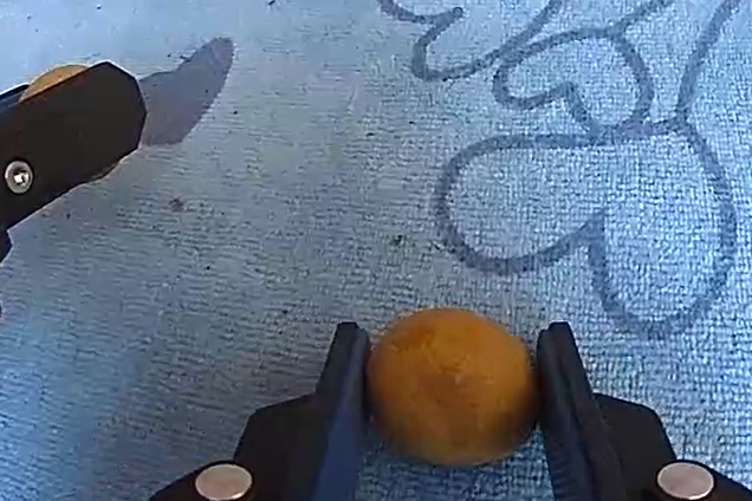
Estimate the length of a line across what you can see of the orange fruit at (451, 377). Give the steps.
Physical size ≈ 2.5 cm
Endpoints: (451, 307), (451, 467)
Apparent size = 467 - 307 = 160 px
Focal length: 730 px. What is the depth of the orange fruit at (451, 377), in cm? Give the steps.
Distance = focal length × physical size / apparent size = 730 × 2.5 / 160 = 11.4 cm
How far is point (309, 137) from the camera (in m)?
0.165
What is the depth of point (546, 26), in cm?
17.5
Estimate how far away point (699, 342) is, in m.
0.122
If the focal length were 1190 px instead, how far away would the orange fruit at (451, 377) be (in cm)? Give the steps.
Distance = focal length × physical size / apparent size = 1190 × 2.5 / 160 = 18.6 cm
